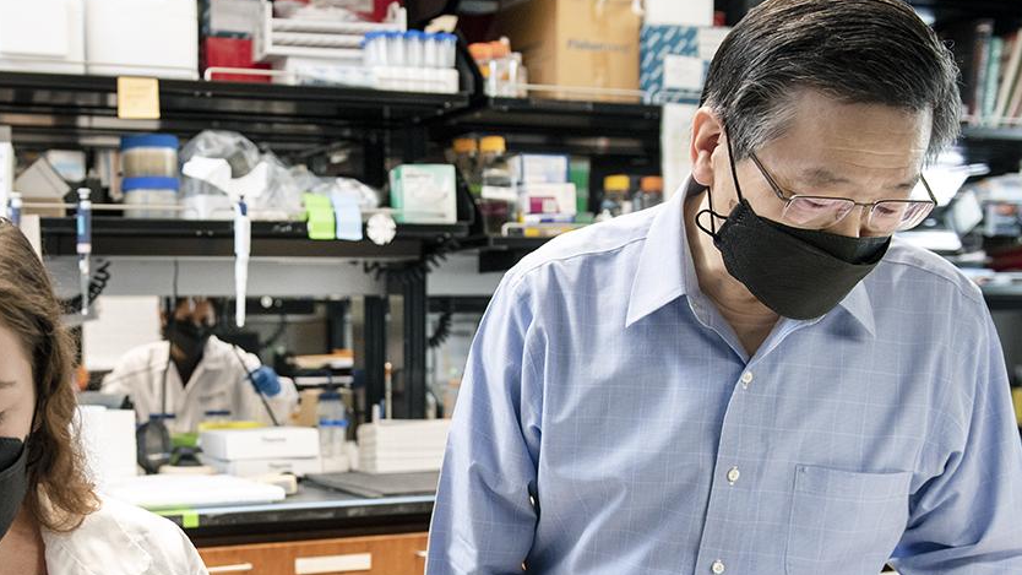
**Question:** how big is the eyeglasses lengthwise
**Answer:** approximately 0.5 ft

